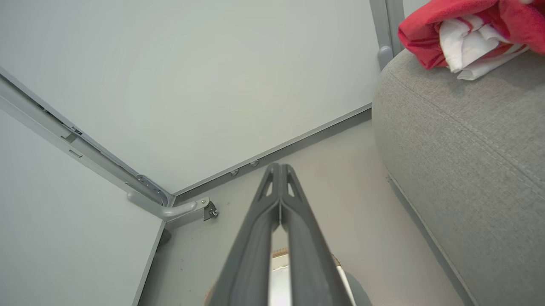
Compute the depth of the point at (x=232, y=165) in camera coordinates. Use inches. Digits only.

30

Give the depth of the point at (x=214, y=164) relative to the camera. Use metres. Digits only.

0.76

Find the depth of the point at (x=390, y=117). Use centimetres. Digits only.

31

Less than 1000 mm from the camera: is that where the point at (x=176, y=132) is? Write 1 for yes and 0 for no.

1

